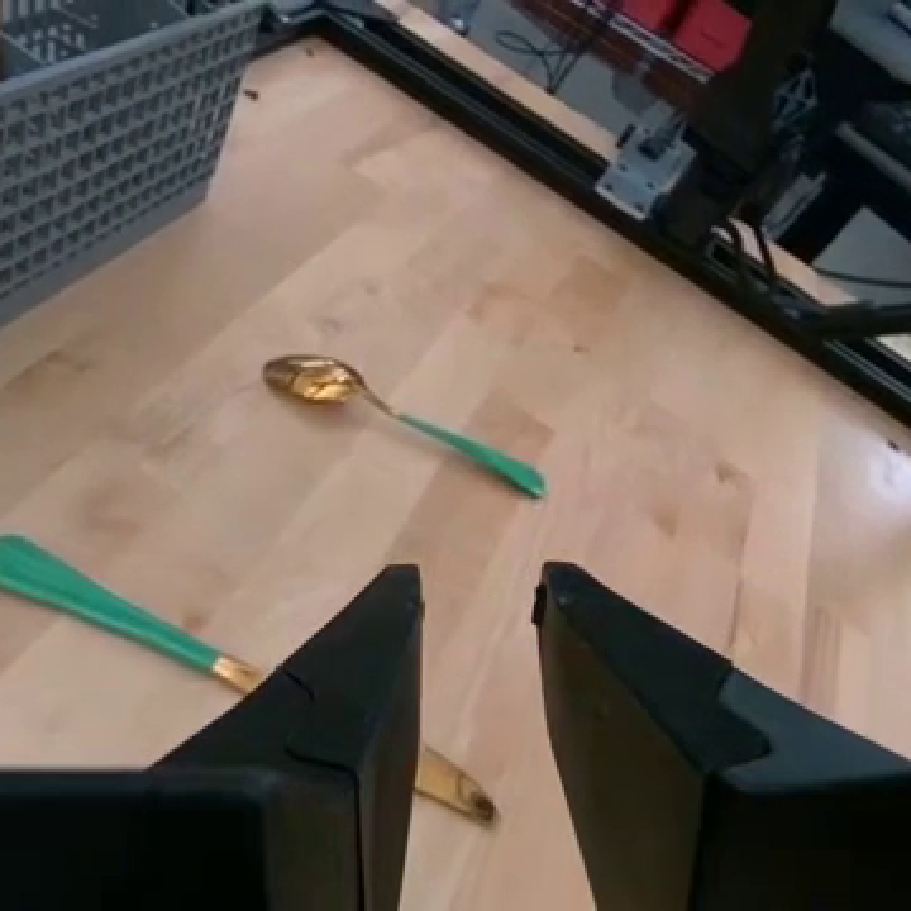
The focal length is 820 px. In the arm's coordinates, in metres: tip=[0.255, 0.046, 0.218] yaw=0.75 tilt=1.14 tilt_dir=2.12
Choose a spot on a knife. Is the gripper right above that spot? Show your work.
Knife: at (191, 651)
Going straight down, the gripper lands: below the image
Error right in the image ≈ -0.014 m
Error up in the image ≈ 0.104 m
Image right, in the arm's axes = (cos(yaw), sin(yaw)) = (cos(0.75), sin(0.75)) = (0.732, 0.682)
Image up, in the arm's axes = (-sin(yaw), cos(yaw)) = (-0.682, 0.732)
Move = error right × image right + error up × image up = -0.014 × (0.732, 0.682) + 0.104 × (-0.682, 0.732) = (-0.081, 0.067) m
New position = tip + move = (0.255, 0.046) + (-0.081, 0.067) = (0.174, 0.113) m
Length of the move = √((-0.081)² + 0.067²) = 0.105 m
Lined up (within 0.02 m)? 0.105 ≥ 0.02, so no
